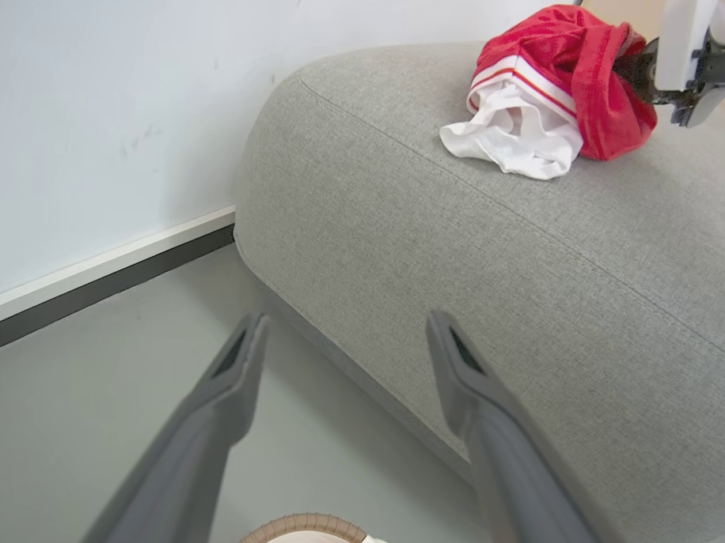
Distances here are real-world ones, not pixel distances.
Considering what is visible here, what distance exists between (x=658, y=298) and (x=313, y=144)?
29.1cm

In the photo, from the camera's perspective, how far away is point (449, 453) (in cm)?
39.9

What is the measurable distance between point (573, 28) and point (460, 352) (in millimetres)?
321

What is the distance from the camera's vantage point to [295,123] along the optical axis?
1.197 ft

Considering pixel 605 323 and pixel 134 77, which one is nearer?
pixel 605 323

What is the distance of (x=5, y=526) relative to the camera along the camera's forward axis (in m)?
0.305

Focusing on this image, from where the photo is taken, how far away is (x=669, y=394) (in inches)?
10.14

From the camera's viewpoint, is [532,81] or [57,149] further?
[57,149]

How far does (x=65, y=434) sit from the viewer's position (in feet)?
1.231

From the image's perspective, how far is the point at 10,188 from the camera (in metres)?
0.343

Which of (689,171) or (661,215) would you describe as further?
(689,171)

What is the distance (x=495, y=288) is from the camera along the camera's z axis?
297mm

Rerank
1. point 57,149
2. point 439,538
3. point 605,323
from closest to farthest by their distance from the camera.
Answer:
point 605,323 < point 57,149 < point 439,538

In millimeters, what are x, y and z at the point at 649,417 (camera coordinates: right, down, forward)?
(195, 100, 264)

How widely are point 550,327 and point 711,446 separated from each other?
12.7cm

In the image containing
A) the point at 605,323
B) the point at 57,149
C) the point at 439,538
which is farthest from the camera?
the point at 439,538

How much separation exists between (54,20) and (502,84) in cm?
36.6

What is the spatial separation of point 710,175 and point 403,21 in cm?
52.0

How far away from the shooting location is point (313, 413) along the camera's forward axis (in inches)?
18.94

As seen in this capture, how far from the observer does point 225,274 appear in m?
0.603

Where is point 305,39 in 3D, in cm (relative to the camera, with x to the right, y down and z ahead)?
(-7.8, -31.8, 53.5)

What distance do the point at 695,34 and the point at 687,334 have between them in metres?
0.194

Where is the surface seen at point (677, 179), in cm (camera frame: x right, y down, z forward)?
(26.9, -7.9, 34.4)
